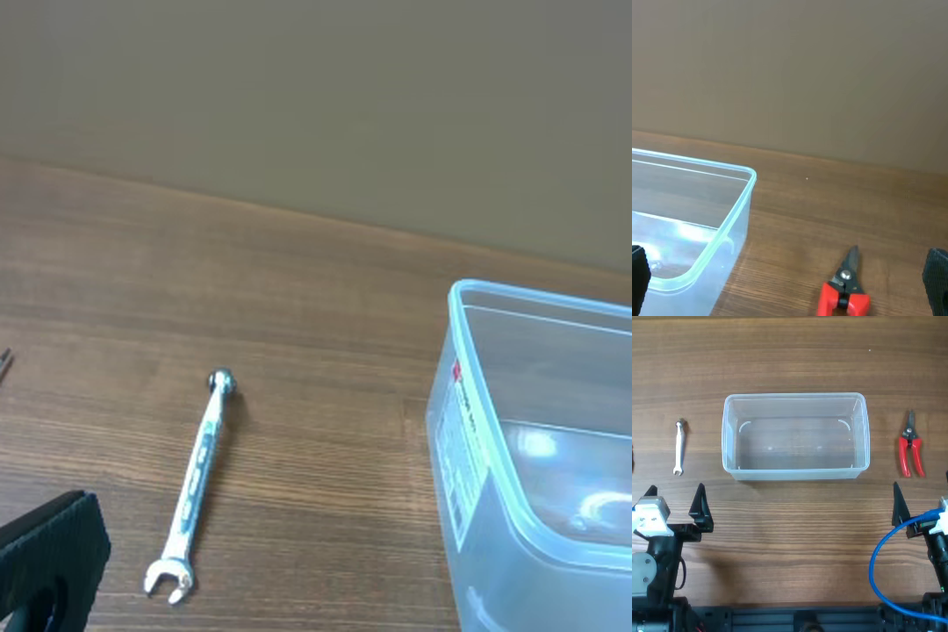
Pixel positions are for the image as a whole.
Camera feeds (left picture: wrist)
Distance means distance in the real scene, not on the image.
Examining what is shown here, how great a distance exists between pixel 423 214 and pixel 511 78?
6.31 inches

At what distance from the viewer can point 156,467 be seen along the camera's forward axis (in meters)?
0.305

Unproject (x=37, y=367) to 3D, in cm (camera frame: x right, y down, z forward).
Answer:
(-16.3, 3.1, 35.6)

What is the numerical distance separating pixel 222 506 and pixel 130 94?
0.431 meters

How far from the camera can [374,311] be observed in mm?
467

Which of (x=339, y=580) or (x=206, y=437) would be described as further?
(x=206, y=437)

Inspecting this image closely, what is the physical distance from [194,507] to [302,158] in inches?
15.66

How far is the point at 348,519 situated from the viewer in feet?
0.968

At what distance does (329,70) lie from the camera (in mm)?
538

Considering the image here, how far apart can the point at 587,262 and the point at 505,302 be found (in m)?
0.365

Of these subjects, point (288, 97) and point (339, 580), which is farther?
point (288, 97)

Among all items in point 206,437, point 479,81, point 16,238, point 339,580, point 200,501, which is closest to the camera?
point 339,580

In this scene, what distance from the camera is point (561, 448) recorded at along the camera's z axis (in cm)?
36.0

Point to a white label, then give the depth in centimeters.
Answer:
(457,431), 27.0 centimeters

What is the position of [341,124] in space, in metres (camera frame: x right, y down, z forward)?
(0.026, -0.190, 0.563)

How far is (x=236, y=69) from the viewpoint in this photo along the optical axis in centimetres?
54.5

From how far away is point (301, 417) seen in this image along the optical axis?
353mm

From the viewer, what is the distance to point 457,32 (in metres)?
0.510
